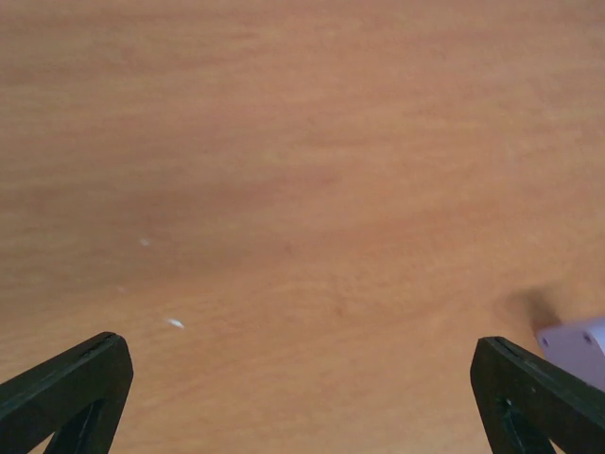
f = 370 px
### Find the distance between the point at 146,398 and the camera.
Around 22.3 centimeters.

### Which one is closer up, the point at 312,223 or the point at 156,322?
It's the point at 156,322.

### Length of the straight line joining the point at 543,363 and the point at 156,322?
It's about 21.9 centimeters.

